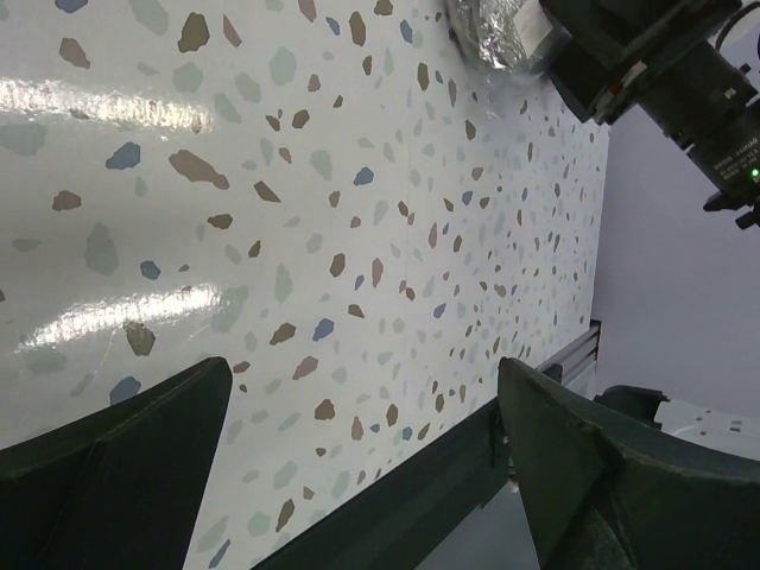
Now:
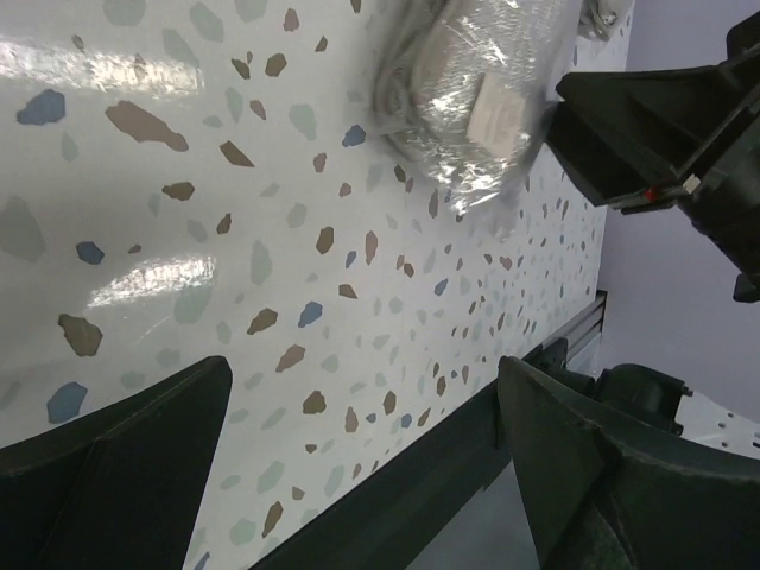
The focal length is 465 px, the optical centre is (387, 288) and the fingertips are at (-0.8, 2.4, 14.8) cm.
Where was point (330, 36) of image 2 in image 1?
[345, 94]
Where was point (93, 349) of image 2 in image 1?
[147, 350]
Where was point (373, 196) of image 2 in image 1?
[379, 228]
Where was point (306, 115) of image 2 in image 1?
[324, 160]
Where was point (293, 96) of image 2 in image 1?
[314, 144]
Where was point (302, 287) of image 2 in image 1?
[316, 306]
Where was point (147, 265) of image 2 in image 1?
[193, 281]
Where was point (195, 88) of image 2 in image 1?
[237, 139]
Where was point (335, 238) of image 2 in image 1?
[346, 263]
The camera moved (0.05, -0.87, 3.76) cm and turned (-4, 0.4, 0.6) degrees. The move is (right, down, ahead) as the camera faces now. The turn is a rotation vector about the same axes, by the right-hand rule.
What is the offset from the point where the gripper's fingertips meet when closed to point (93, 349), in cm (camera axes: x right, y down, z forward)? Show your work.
Same point in image 1: (147, 350)
Lens distortion: small
Without the rotation = (147, 350) rotated by (4, -0.4, -0.6) degrees = (145, 320)
Shift in x = 145 - 93 = 52 px
Pixels from centre = 145 - 387 = -242 px
Depth = (focal length * move right - pixels from centre * move ahead) / shift = (465 * 0.05 - (-242) * 3.76) / 52 = (23.25 - (-909.92)) / 52 = 933.17 / 52 = 17.9 cm
Right of the camera: about -11.5 cm
Down from the camera: about 2.4 cm
Offset = (right, down, depth) - fingertips = (-11.5, 2.4, 17.9) - (-0.8, 2.4, 14.8) = (-10.7, 0.0, 3.1) cm
Would closing now pinch that exact spot? no
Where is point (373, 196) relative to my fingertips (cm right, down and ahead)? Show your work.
Same point in image 1: (379, 228)
Lens distortion: small
Without the rotation = (379, 228) rotated by (4, -0.4, -0.6) degrees = (375, 195)
Shift in x = 375 - 373 = 2 px, too small to triangulate
Estimated depth: about 28.2 cm
Right of the camera = (x - centre x) * depth / focal length = (373 - 387) * 28.2 / 465 = -0.8 cm
Down from the camera = (y - centre y) * depth / focal length = (196 - 288) * 28.2 / 465 = -5.6 cm
Offset = (right, down, depth) - fingertips = (-0.8, -5.6, 28.2) - (-0.8, 2.4, 14.8) = (0.0, -8.0, 13.4) cm
Would closing now pinch that exact spot? no
